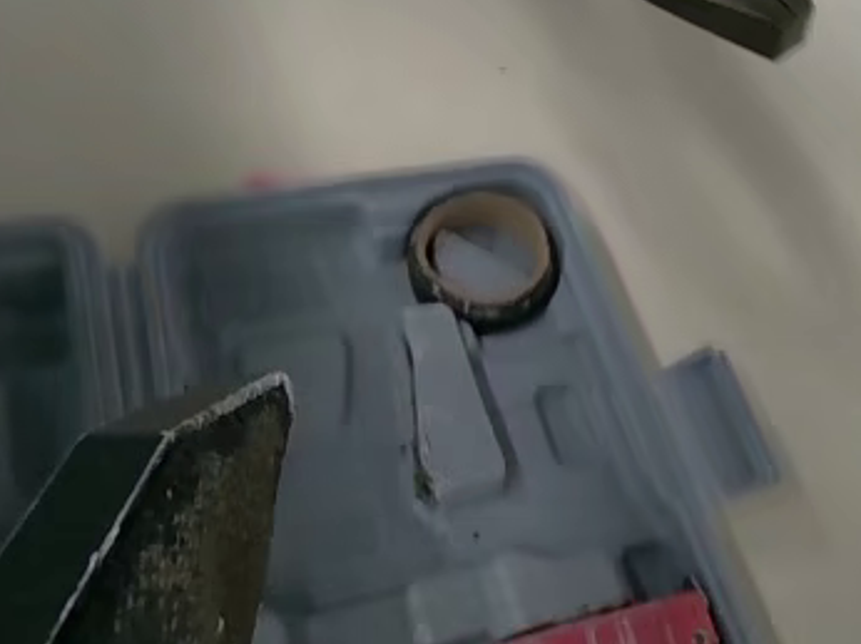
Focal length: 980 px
Please provide the camera-relative position of the dark tape roll as an (x, y, z) triple in cm, using the convention x right, y down, z forward.
Answer:
(-1.0, -3.9, 28.1)
